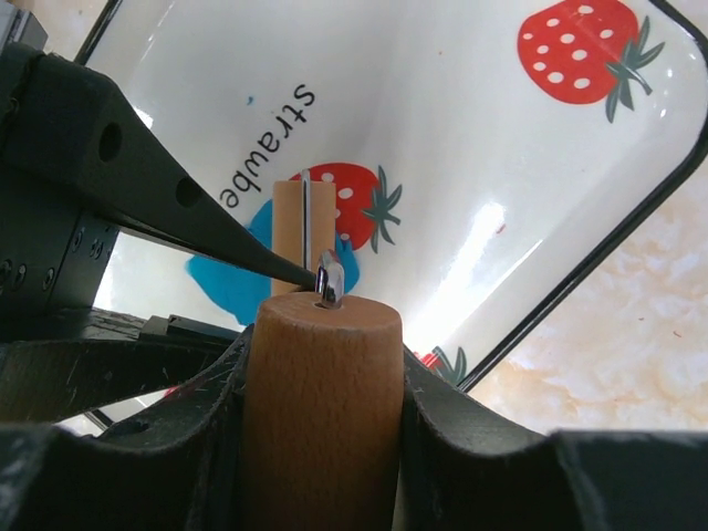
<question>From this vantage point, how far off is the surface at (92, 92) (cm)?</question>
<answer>8.0 cm.</answer>
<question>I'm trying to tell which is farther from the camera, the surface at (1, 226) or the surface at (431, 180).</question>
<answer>The surface at (431, 180).</answer>
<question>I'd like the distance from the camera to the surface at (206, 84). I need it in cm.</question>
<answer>24.9 cm.</answer>
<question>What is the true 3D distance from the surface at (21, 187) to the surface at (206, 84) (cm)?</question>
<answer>18.0 cm.</answer>
